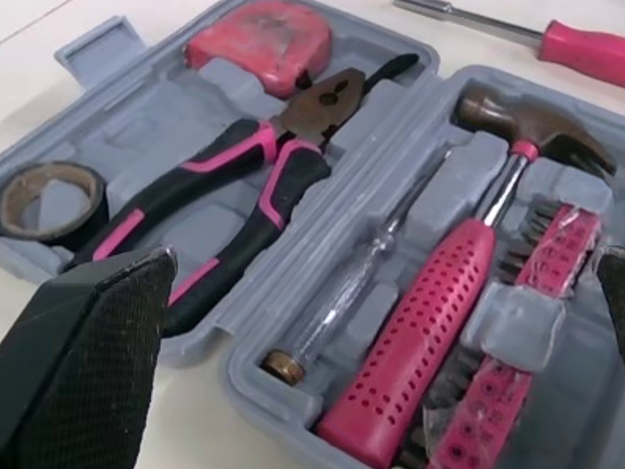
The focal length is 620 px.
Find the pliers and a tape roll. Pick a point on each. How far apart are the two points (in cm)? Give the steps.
Pliers: at (288, 140), depth ≈ 26.0 cm
Tape roll: at (25, 188), depth ≈ 24.6 cm
Offset in the image plane ≈ 10.6 cm
Depth offset = 26.0 - 24.6 = 1.4 cm
Straight-line distance = sqrt(offset in the image plane^2 + depth offset^2) = sqrt(10.6^2 + 1.4^2) = 10.7 cm
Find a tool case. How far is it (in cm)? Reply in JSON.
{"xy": [148, 109], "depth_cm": 28.5}
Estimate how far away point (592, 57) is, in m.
0.33
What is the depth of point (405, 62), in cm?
30.2
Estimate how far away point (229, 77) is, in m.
0.29
